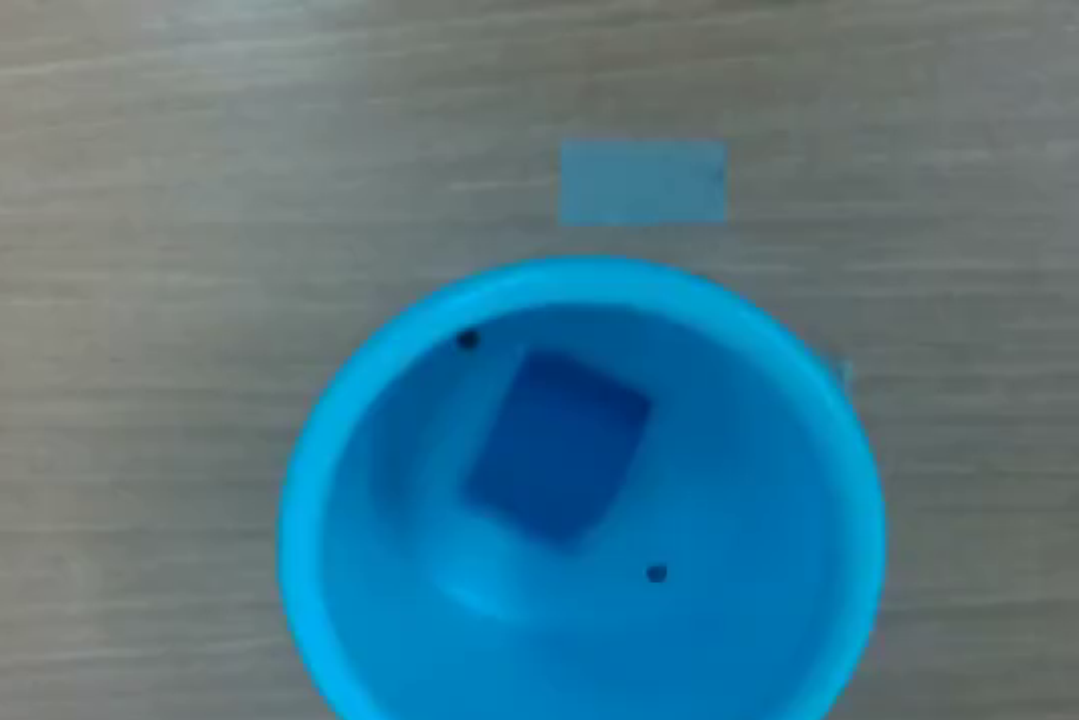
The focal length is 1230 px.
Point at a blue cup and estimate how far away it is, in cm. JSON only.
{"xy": [582, 520], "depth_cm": 27.1}
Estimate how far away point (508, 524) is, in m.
0.274
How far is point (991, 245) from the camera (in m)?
0.254
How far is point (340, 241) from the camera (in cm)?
26.5
